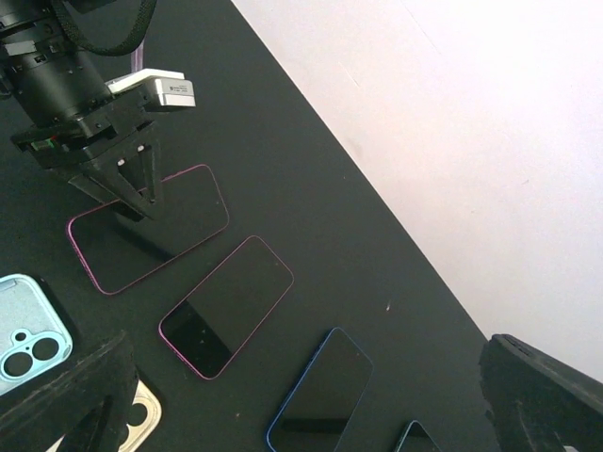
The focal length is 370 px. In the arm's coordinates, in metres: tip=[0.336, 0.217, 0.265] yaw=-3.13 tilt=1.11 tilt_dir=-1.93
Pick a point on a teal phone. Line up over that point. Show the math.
Teal phone: pixel (415, 438)
Going straight down, the gripper lands at: (110, 409)
Offset right in the picture ≈ 0.334 m
Offset up in the picture ≈ -0.015 m
Picture right, in the arm's axes = (cos(yaw), sin(yaw)) = (cos(-3.13), sin(-3.13)) = (-1.000, -0.012)
Picture up, in the arm's axes = (-sin(yaw), cos(yaw)) = (0.012, -1.000)
Move = offset right * picture right + offset up * picture up = 0.334 * (-1.000, -0.012) + (-0.015) * (0.012, -1.000) = (-0.334, 0.011) m
New position = tip + move = (0.336, 0.217) + (-0.334, 0.011) = (0.002, 0.228) m
Length of the move = sqrt((-0.334)^2 + 0.011^2) = 0.334 m
Lined up to begin with (within 0.02 m)? 0.334 >= 0.02, so no
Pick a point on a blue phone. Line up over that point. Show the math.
Blue phone: pixel (320, 391)
Going straight down, the gripper lands at: (110, 409)
Offset right in the picture ≈ 0.196 m
Offset up in the picture ≈ 0.027 m
Picture right, in the arm's axes = (cos(yaw), sin(yaw)) = (cos(-3.13), sin(-3.13)) = (-1.000, -0.012)
Picture up, in the arm's axes = (-sin(yaw), cos(yaw)) = (0.012, -1.000)
Move = offset right * picture right + offset up * picture up = 0.196 * (-1.000, -0.012) + 0.027 * (0.012, -1.000) = (-0.196, -0.029) m
New position = tip + move = (0.336, 0.217) + (-0.196, -0.029) = (0.140, 0.188) m
Length of the move = sqrt((-0.196)^2 + (-0.029)^2) = 0.198 m
Lined up to begin with (within 0.02 m)? 0.198 >= 0.02, so no
